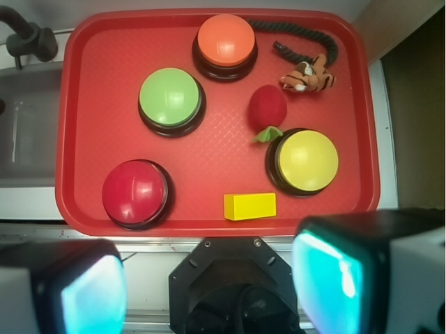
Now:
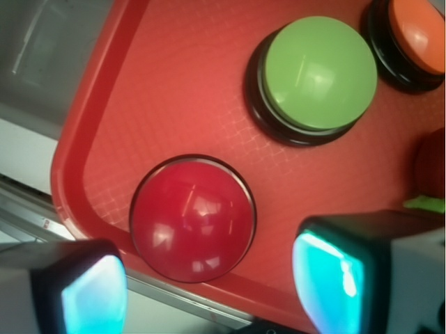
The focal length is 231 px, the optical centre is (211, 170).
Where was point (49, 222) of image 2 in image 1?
[64, 231]
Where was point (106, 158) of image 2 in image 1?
[83, 184]
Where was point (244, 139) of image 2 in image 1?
[152, 144]
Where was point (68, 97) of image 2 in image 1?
[51, 160]
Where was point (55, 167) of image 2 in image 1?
[57, 197]
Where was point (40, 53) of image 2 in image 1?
[26, 143]
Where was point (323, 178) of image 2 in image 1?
[203, 147]
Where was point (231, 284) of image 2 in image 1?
[176, 223]
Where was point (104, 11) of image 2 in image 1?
[55, 107]
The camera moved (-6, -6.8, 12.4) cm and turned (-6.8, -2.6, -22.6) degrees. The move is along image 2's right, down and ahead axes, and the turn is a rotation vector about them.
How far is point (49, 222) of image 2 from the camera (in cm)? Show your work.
Same point in image 1: (64, 231)
Lens distortion: too large to triangulate
Depth by eye ≈ 15.9 cm
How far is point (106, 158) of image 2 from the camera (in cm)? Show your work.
Same point in image 1: (83, 184)
Lens distortion: small
Without the rotation = (83, 184) rotated by (6.8, 2.6, 22.6) degrees = (104, 110)
Disparity in y = 110 - 158 = -48 px
Pixels from centre = 110 - 170 = -60 px
Depth = (focal length · move down - pixels from centre · move ahead) / disparity = (231 · (-6.8) - (-60) · 12.4) / (-48) = (-1570.8 - (-744)) / (-48) = -826.8 / (-48) = 17.2 cm
